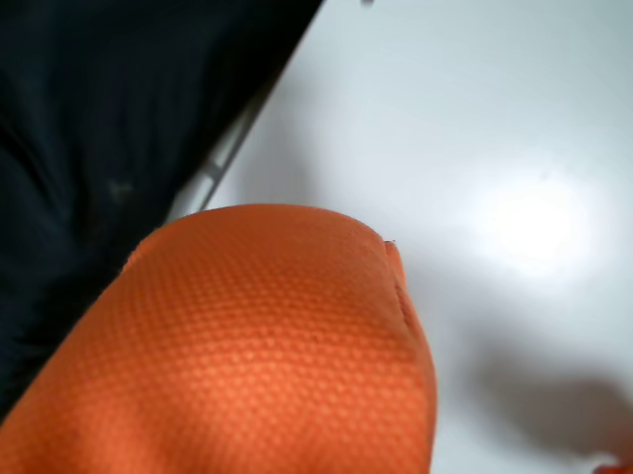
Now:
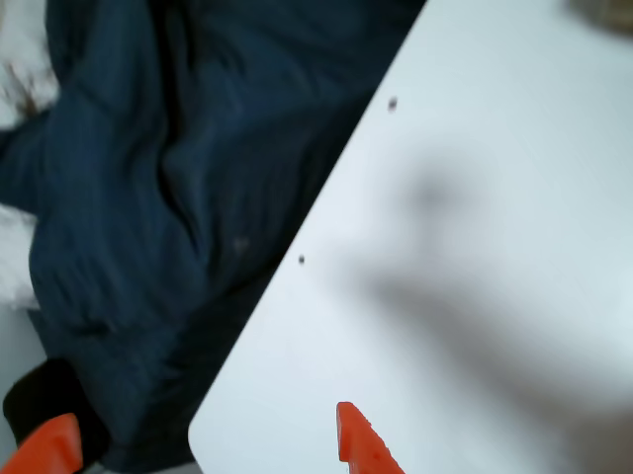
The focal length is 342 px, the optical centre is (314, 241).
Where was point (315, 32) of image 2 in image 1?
out of view
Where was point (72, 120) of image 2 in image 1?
out of view
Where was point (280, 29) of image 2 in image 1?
out of view
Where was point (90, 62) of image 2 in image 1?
out of view
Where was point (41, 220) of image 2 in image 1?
out of view
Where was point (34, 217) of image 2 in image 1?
out of view
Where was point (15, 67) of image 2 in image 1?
out of view
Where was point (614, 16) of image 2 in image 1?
out of view
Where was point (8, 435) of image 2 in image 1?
out of view
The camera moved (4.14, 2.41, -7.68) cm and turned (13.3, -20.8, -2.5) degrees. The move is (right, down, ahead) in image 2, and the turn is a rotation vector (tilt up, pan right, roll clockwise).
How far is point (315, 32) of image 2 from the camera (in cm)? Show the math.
In image 1: out of view, so can't triangulate
Estimated depth ~ 33.6 cm
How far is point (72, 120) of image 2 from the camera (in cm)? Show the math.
In image 1: out of view, so can't triangulate
Estimated depth ~ 44.8 cm
